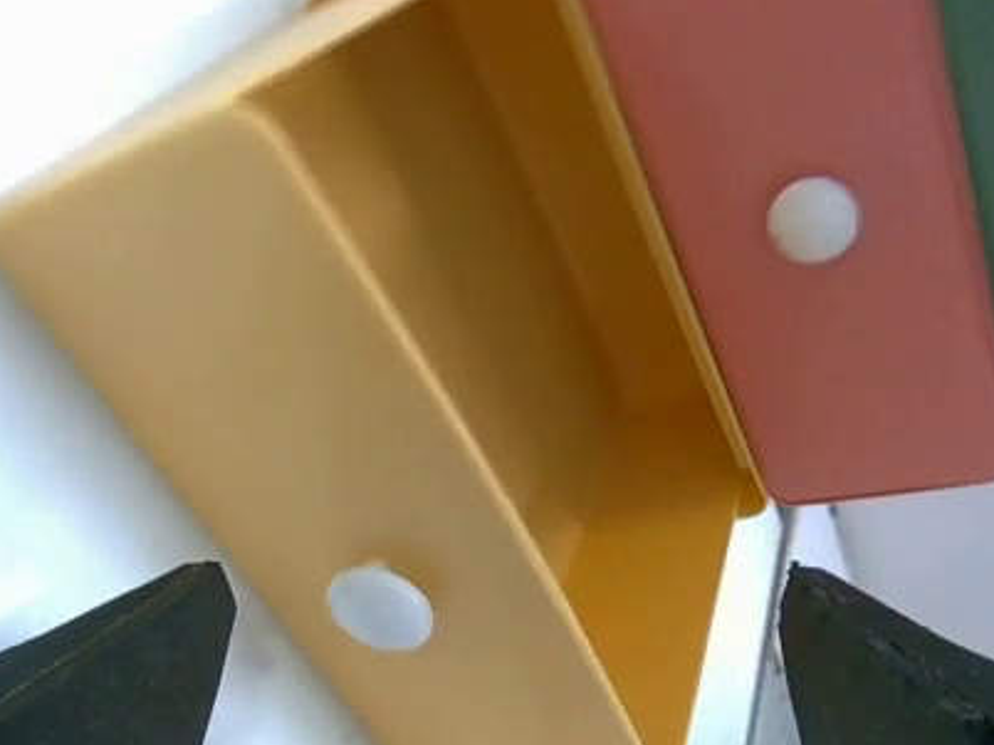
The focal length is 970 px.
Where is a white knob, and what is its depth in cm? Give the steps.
Pixel: (372, 602)
Edges: (331, 581), (428, 636)
Apparent size = √((428 − 331)² + (636 − 581)²) = 112 px
Real size ≈ 2.2 cm
Distance = focal length × real size ÷ apparent size = 970 × 2.2 ÷ 112 = 19.1 cm
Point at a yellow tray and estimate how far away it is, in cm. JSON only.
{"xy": [367, 283], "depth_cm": 14.9}
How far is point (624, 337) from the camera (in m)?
0.375
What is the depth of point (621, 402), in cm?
38.9
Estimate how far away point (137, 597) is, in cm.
12.8
